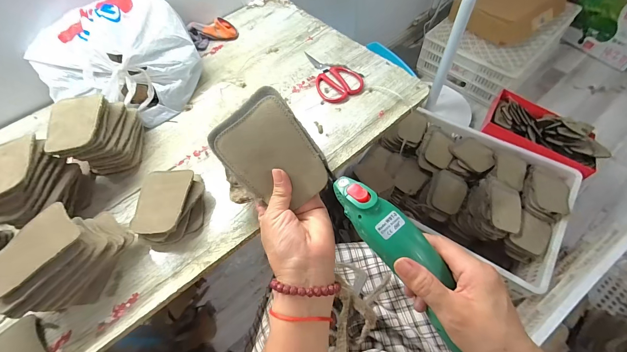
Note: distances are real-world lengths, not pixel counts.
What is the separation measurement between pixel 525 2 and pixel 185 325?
1811mm

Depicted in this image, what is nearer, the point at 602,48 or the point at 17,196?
the point at 17,196

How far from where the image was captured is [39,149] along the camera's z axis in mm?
460

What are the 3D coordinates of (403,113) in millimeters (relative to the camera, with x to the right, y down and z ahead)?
(183, -126, 570)

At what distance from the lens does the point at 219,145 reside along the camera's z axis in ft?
1.004

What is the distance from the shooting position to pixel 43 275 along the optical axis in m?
0.359

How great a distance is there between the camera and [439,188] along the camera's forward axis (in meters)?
0.891

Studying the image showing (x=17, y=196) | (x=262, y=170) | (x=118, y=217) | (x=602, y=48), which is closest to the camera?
(x=262, y=170)

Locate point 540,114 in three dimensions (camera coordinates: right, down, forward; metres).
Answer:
(0.855, -0.232, 1.063)

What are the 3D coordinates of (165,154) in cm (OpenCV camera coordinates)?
(-30.1, -4.4, 57.3)

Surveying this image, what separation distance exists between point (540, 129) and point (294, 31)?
2.795 feet

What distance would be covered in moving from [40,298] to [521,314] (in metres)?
0.933

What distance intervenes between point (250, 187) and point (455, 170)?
826 mm

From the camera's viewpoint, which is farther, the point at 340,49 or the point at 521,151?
the point at 521,151

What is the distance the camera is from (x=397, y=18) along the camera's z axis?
153.4cm

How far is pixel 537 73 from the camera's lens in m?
1.393

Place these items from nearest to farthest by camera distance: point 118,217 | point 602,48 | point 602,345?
point 118,217 < point 602,345 < point 602,48

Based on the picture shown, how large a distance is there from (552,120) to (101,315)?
1.325m

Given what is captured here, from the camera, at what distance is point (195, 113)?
0.631 metres

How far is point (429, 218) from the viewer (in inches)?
35.23

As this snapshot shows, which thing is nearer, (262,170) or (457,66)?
(262,170)

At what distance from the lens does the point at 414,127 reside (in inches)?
38.90

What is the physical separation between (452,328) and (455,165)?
81.9cm
